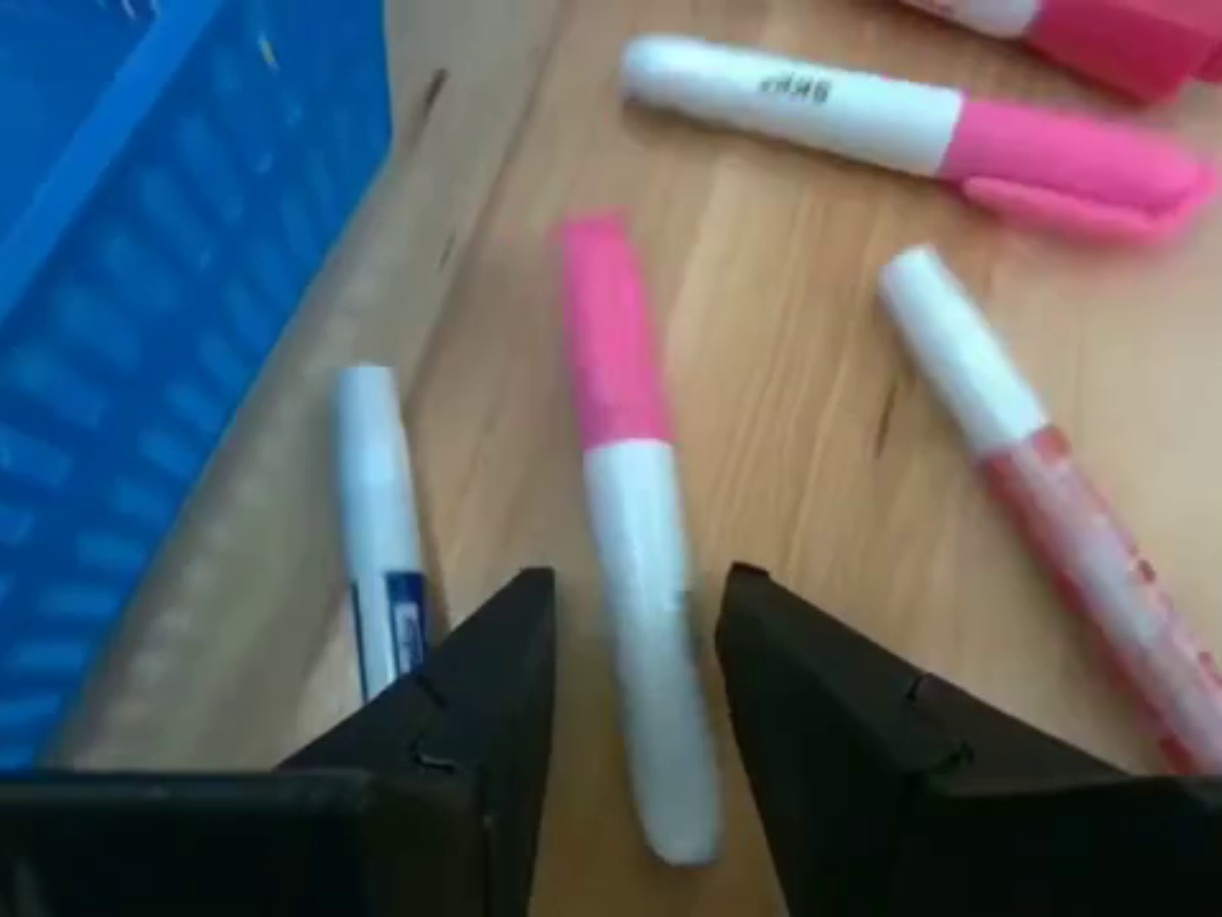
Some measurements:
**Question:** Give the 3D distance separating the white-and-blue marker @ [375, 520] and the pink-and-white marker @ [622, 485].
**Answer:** They're about 3.2 cm apart.

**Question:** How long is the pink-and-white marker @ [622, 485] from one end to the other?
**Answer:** Around 8.4 cm, longest side.

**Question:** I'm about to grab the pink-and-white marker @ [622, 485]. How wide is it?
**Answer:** Just about 1.1 cm.

